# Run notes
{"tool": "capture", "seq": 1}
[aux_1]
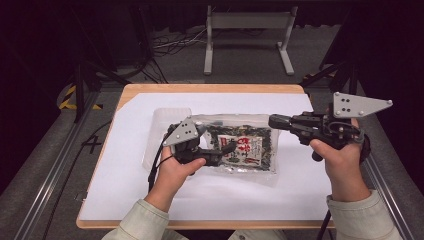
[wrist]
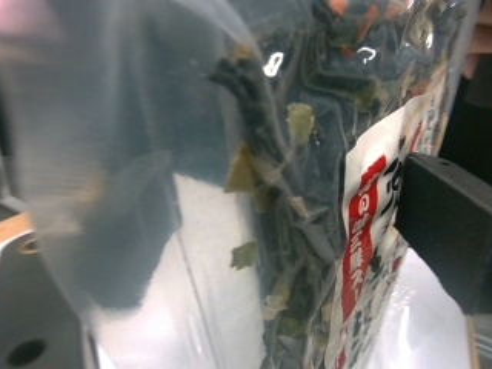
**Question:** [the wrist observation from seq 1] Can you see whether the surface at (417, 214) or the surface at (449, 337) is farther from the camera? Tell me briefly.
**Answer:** Farther: the surface at (449, 337)

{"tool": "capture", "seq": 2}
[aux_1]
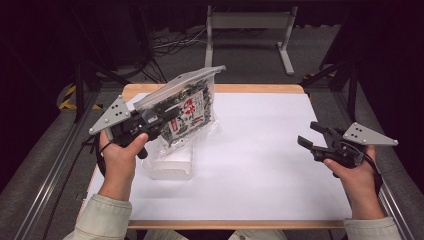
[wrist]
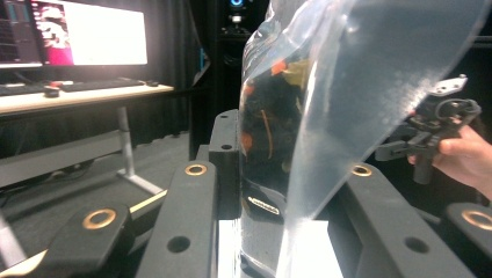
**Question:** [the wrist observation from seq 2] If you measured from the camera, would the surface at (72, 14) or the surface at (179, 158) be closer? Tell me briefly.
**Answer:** Looks like the surface at (72, 14).

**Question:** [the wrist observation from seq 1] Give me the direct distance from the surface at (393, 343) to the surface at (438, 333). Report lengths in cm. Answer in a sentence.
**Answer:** My estimate is 5.6cm.

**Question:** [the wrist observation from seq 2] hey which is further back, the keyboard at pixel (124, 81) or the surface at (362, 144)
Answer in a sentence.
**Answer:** The farther one is the keyboard at pixel (124, 81).

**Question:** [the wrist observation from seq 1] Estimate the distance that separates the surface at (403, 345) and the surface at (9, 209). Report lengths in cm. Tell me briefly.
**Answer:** ~176.9cm

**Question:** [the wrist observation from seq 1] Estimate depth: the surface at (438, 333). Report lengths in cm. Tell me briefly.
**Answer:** Maybe 32.6cm.

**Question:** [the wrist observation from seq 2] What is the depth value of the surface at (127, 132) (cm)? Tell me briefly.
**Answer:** Maybe 173.4cm.

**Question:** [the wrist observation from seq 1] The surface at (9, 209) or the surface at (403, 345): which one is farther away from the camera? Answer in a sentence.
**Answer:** It would be the surface at (9, 209).

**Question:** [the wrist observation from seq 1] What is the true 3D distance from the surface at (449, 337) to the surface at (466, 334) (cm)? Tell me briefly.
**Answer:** roughly 2.0cm

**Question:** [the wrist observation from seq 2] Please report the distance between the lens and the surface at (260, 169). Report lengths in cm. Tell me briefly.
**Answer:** Roughly 7.8cm.

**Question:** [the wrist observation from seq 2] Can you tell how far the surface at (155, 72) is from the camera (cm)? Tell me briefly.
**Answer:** About 230.9cm.

